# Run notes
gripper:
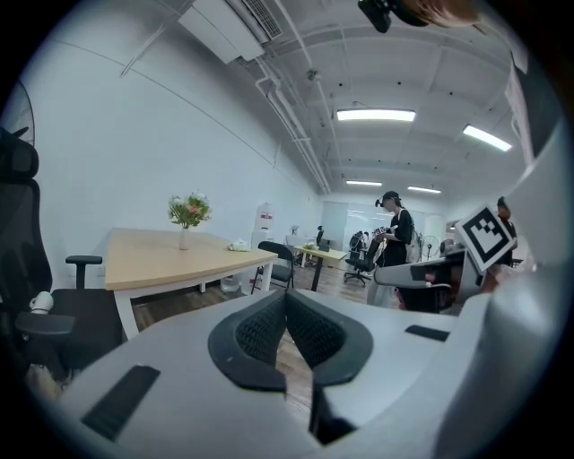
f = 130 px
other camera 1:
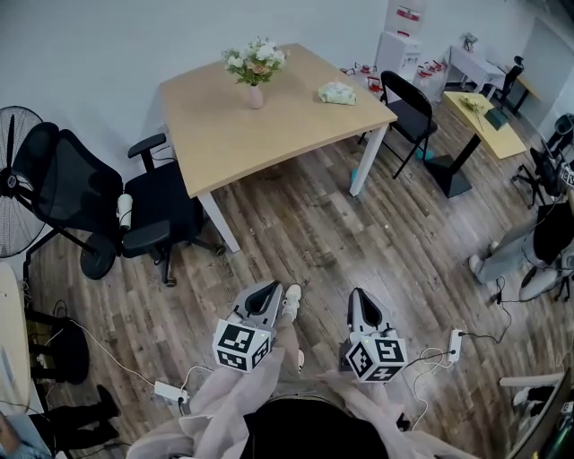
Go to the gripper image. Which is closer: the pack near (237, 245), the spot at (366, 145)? the pack near (237, 245)
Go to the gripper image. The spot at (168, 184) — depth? 1.02 m
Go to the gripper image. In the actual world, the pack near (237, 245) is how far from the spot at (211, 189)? 0.97 m
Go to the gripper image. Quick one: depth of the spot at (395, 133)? 2.41 m
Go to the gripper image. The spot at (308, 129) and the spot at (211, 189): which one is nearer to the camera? the spot at (211, 189)
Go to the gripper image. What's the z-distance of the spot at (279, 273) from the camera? 1.57 m
